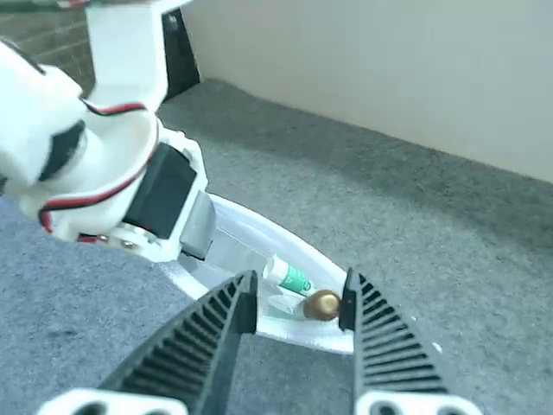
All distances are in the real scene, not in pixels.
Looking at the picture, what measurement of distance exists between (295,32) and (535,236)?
1.275 feet

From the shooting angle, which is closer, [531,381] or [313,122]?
[531,381]

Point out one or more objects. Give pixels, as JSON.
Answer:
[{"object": "pen", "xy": [324, 304]}]

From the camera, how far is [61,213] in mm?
126

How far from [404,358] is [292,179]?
16.01 inches

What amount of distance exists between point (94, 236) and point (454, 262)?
32.5 centimetres

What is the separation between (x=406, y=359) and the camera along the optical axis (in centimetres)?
8.8

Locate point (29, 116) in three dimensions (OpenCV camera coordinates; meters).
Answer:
(-0.071, -0.025, 0.108)

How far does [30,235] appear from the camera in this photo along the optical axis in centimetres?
47.4

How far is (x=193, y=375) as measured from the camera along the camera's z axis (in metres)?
0.083

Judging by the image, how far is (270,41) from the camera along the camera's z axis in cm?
58.0

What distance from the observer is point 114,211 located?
129 millimetres

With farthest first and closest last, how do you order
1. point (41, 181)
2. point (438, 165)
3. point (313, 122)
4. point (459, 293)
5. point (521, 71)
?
point (313, 122), point (438, 165), point (521, 71), point (459, 293), point (41, 181)

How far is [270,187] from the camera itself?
1.583 ft

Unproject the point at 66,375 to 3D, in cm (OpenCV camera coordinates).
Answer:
(-18.8, 14.4, 33.4)

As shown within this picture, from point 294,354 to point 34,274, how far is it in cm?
30.2

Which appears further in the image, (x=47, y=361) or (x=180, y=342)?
(x=47, y=361)

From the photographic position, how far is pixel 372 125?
54.1cm
